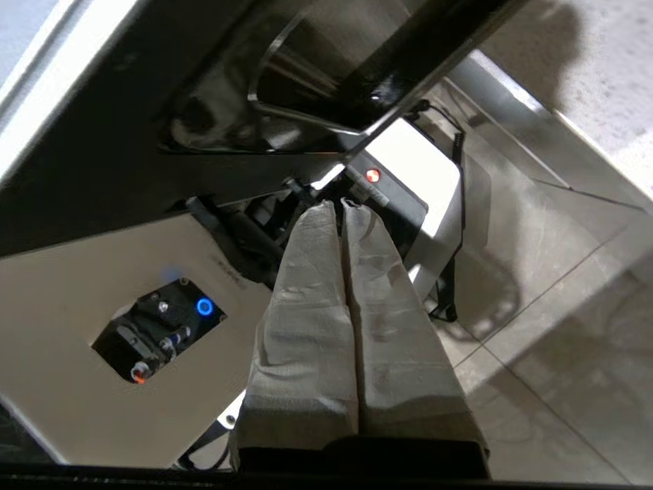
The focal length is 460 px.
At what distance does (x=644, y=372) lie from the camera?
1093 mm

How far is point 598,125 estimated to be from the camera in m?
0.284

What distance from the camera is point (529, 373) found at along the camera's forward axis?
1.166 meters

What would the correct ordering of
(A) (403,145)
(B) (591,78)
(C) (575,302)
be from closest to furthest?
1. (B) (591,78)
2. (A) (403,145)
3. (C) (575,302)

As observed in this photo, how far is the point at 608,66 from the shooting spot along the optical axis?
276mm

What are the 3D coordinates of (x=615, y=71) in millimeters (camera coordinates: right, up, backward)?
(169, 102, -276)

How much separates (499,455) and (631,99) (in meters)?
1.212

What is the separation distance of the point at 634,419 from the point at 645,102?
3.709 ft

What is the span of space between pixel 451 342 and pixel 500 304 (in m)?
0.157

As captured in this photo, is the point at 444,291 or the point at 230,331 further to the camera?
the point at 444,291

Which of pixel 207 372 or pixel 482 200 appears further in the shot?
pixel 482 200

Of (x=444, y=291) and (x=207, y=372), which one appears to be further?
(x=444, y=291)

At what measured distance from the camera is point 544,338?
113.1cm

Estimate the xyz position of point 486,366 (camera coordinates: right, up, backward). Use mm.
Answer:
(410, -313, -1198)

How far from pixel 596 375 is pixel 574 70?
1.062 m

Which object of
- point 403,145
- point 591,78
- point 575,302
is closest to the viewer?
point 591,78

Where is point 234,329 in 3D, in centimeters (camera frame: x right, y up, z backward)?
(-6.7, -6.0, -31.9)

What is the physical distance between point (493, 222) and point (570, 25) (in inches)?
33.02

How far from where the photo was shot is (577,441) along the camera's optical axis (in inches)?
46.50

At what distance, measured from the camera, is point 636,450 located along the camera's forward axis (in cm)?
114.7

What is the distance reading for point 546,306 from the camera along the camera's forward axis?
3.637 ft

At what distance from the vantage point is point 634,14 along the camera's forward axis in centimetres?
26.6

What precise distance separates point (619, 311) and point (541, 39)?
0.987m
